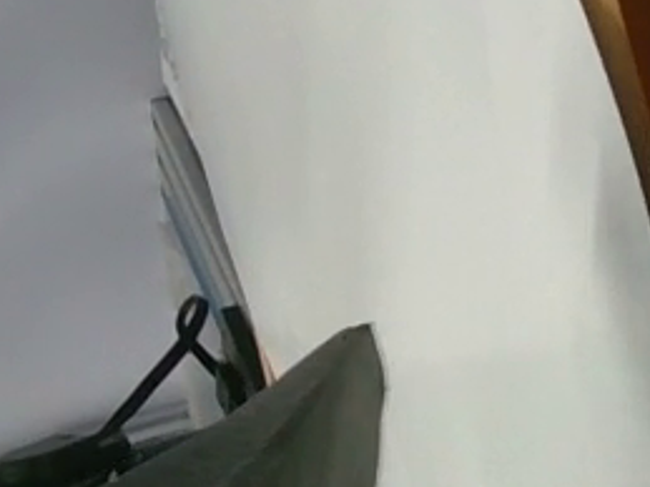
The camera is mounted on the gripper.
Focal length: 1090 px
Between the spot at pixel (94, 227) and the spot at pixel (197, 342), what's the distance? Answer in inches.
That's roughly 8.9 in.
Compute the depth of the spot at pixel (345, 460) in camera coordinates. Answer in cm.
Roughly 12.2 cm from the viewpoint.
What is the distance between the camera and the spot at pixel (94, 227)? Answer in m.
0.820 m from the camera.
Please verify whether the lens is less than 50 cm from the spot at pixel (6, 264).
No.
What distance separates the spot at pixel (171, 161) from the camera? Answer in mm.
Approximately 742 mm.
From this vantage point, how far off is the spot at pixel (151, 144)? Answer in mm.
796 mm or so.
